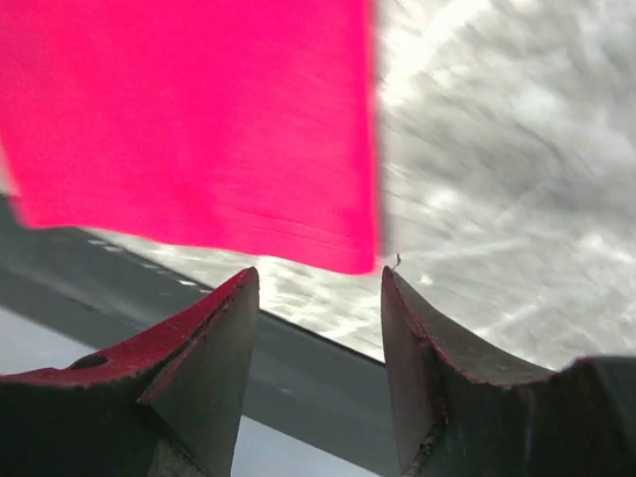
Farther one, the spot at pixel column 295, row 270 or the spot at pixel column 445, row 144? Tell me briefly.
Answer: The spot at pixel column 295, row 270 is further away.
What's the camera depth reading for the spot at pixel column 293, row 398? Answer in centimetres. Tell me briefly.
Answer: Its depth is about 32.3 cm.
What's the distance from my viewpoint to the spot at pixel column 160, row 156? Answer in centimetres. Tell me briefly.
Answer: About 23.3 cm from the camera.
camera to the spot at pixel column 302, row 236 distance pls
Answer in centimetres. Tell me briefly.
Answer: About 23.4 cm from the camera.
At what distance from the camera does the spot at pixel column 230, row 332 appear? Answer in centimetres. Tell me briefly.
Answer: Around 11.3 cm.
distance camera the spot at pixel column 19, row 167
Answer in centimetres. Tell me briefly.
Answer: Somewhere near 27.0 cm.
